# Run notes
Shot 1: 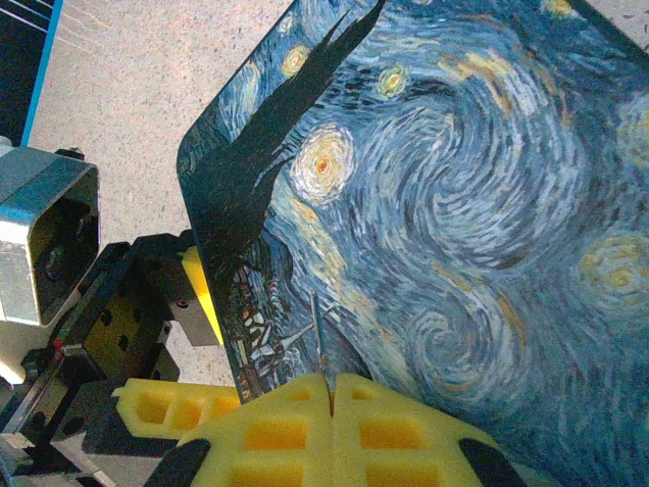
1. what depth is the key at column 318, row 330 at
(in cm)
10.8 cm.
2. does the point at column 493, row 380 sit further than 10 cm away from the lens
No.
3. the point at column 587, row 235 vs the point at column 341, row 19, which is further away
The point at column 341, row 19.
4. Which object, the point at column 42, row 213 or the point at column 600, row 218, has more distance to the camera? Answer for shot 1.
The point at column 42, row 213.
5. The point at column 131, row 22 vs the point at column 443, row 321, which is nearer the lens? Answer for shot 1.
The point at column 443, row 321.
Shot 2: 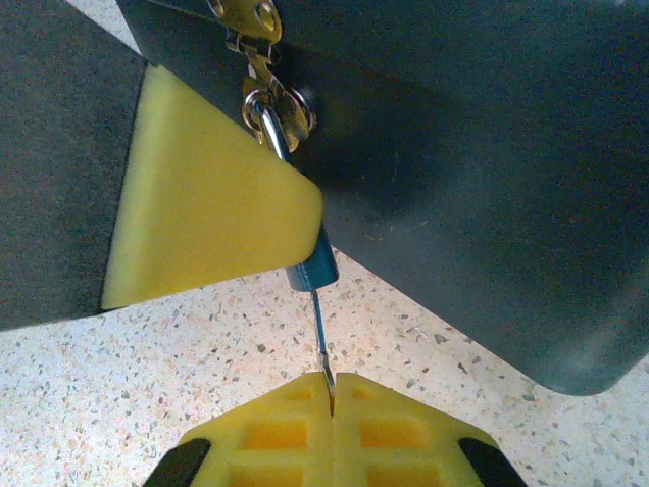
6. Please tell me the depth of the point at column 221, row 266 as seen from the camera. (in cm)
6.7 cm.
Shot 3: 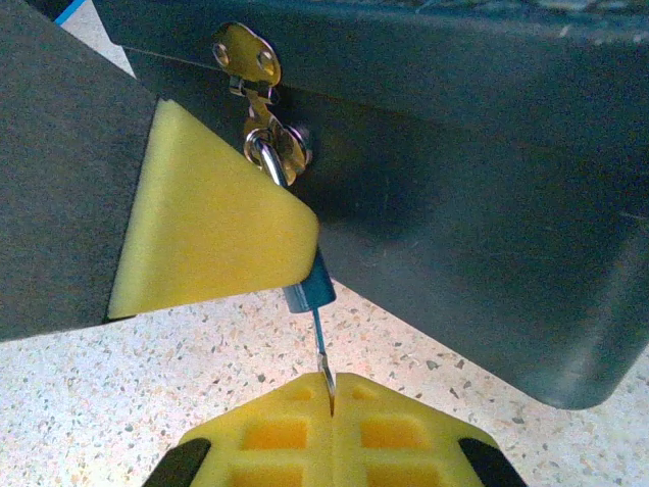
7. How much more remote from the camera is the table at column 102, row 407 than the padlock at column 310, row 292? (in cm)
10.7 cm.
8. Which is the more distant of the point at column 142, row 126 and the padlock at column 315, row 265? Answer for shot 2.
The padlock at column 315, row 265.
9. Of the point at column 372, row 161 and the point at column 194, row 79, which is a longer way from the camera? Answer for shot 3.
The point at column 194, row 79.
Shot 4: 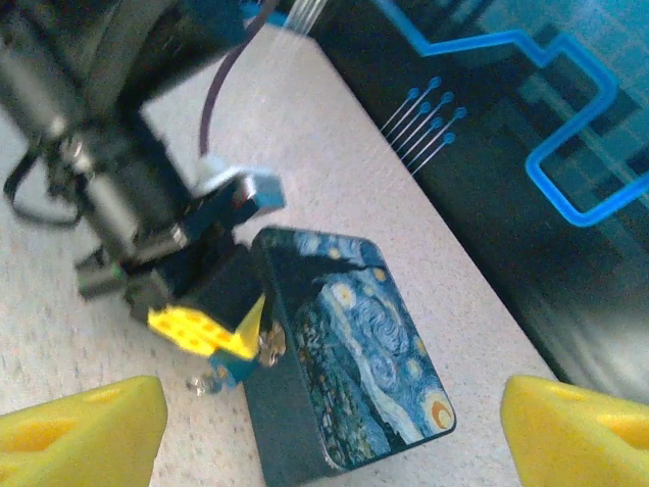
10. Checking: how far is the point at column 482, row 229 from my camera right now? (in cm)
65.7 cm.
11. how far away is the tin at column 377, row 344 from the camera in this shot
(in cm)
29.7 cm.
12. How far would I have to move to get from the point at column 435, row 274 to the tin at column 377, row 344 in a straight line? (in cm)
28.6 cm.
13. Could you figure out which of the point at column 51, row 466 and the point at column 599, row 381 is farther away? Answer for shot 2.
The point at column 51, row 466.
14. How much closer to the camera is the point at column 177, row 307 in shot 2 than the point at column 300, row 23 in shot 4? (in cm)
68.0 cm.
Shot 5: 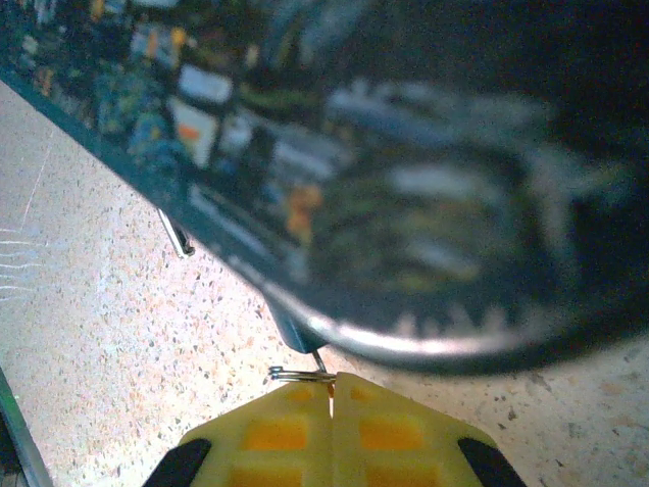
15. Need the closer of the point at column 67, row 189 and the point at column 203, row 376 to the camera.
The point at column 203, row 376.
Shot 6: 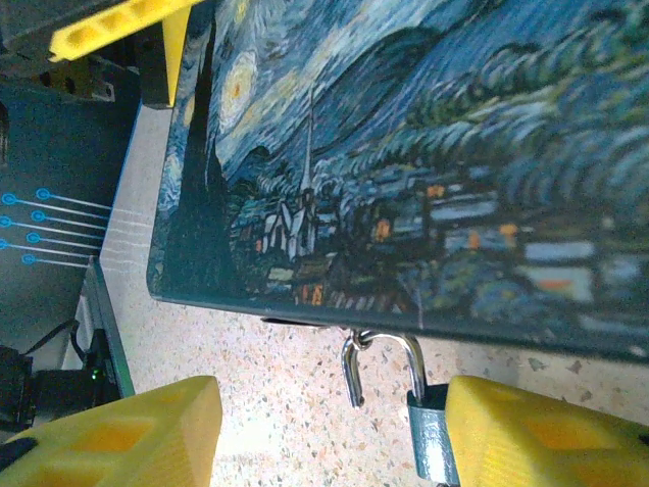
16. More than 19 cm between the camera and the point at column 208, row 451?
No.
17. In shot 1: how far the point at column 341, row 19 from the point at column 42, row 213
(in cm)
10.1 cm.
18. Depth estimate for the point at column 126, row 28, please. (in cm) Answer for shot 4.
14.8 cm.
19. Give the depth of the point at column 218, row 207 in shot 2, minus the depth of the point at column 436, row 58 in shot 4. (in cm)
-62.2 cm.
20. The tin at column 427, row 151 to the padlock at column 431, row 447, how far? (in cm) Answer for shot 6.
8.0 cm.
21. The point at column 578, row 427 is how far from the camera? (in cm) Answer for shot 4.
6.6 cm.
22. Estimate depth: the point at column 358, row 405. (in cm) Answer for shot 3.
7.4 cm.
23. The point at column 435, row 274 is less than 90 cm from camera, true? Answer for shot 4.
Yes.
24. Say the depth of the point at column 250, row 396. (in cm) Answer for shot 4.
28.9 cm.
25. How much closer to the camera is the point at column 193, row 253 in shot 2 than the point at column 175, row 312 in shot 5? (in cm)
10.8 cm.
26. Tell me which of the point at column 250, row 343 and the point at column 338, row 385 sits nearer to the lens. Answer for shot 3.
The point at column 338, row 385.
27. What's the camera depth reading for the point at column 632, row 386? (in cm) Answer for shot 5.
6.9 cm.
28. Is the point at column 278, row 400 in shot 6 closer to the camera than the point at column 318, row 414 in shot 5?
No.
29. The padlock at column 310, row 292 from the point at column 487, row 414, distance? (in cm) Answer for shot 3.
8.5 cm.
